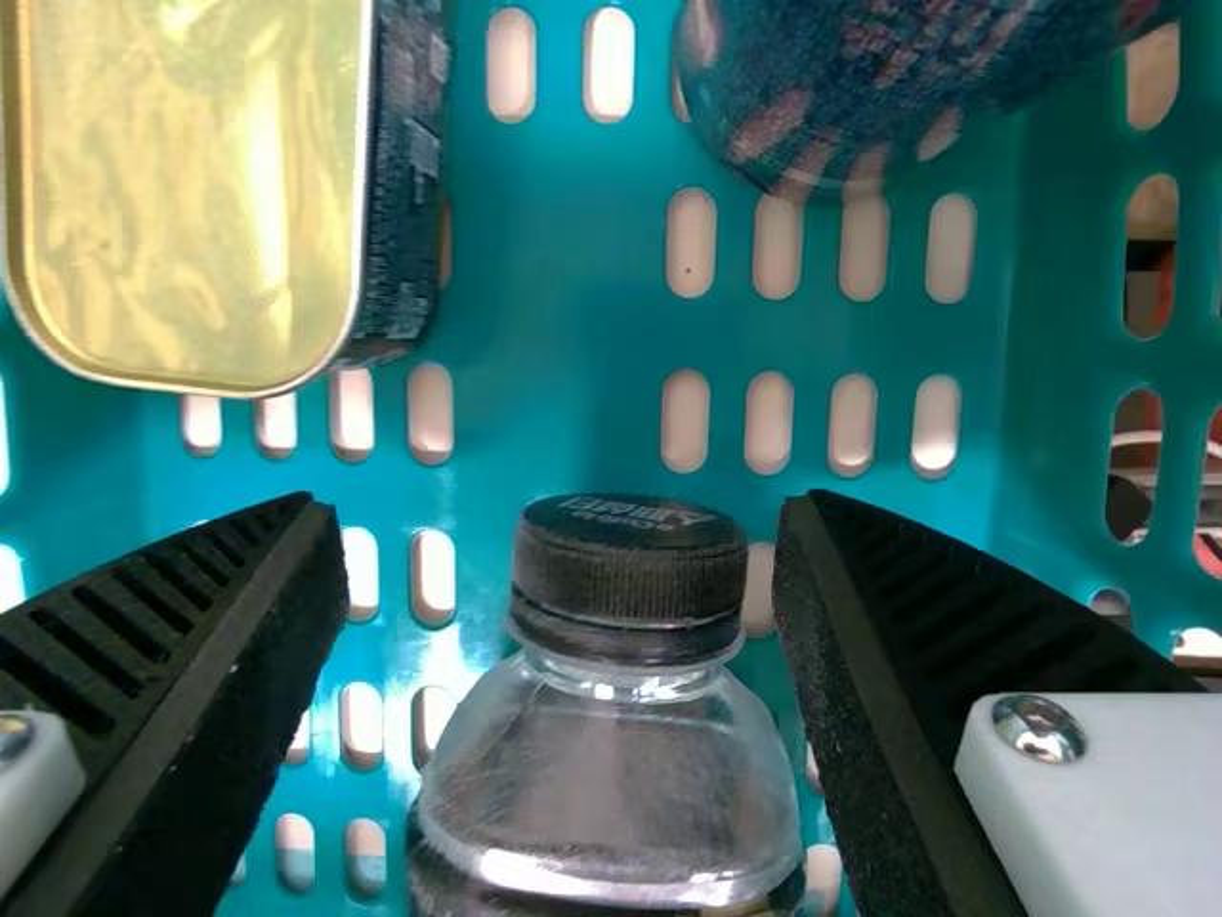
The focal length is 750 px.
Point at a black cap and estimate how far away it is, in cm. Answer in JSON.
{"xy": [634, 581], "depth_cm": 11.2}
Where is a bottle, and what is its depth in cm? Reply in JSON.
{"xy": [608, 774], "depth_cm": 11.3}
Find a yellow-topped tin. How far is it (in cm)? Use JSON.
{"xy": [184, 134], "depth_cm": 10.8}
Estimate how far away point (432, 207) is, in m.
0.144
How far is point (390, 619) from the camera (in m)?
0.173
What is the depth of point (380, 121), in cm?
11.2
